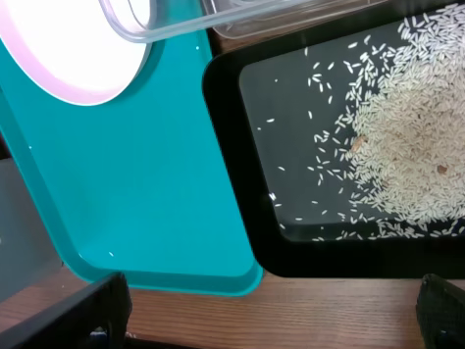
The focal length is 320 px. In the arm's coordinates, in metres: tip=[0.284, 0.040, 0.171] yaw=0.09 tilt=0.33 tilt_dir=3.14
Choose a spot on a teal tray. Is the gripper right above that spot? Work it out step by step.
Teal tray: pixel (119, 160)
Spot straight below the gripper: (345, 136)
Error right in the picture ≈ -0.238 m
Error up in the picture ≈ -0.051 m
Picture right, in the arm's axes = (cos(yaw), sin(yaw)) = (cos(0.09), sin(0.09)) = (0.996, 0.090)
Picture up, in the arm's axes = (-sin(yaw), cos(yaw)) = (-0.090, 0.996)
Move = error right × picture right + error up × picture up = -0.238 × (0.996, 0.090) + (-0.051) × (-0.090, 0.996) = (-0.232, -0.072) m
Goal = tip + move = (0.284, 0.040) + (-0.232, -0.072) = (0.052, -0.032) m
Distance to move = √((-0.232)² + (-0.072)²) = 0.243 m
Lined up (within 0.02 m)? 0.243 ≥ 0.02, so no
